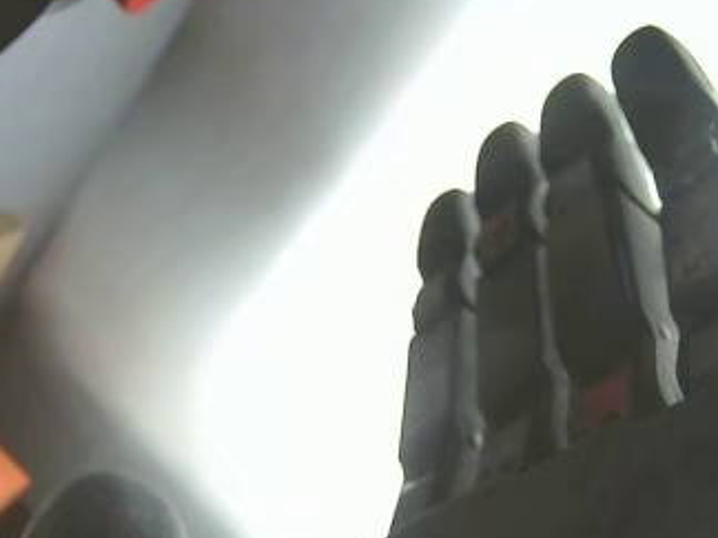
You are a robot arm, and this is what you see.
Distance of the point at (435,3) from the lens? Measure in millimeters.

354 millimetres from the camera.

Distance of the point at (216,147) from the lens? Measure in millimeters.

424 millimetres from the camera.

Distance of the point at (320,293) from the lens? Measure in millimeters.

435 millimetres from the camera.

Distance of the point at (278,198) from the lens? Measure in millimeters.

422 millimetres from the camera.

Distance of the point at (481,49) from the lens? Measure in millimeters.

353 millimetres from the camera.

